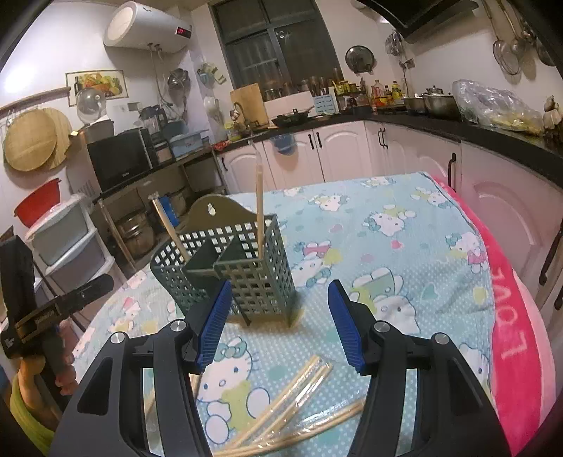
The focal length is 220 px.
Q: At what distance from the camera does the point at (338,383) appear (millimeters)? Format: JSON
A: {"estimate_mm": 171}
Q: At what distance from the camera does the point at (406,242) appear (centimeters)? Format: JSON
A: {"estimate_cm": 32.0}
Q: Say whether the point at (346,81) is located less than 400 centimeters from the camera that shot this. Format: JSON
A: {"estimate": true}
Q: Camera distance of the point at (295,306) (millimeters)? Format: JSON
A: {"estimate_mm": 284}
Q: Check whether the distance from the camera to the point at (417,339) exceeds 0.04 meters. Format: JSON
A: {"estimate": true}
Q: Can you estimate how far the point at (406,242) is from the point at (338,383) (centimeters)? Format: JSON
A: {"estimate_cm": 25.3}
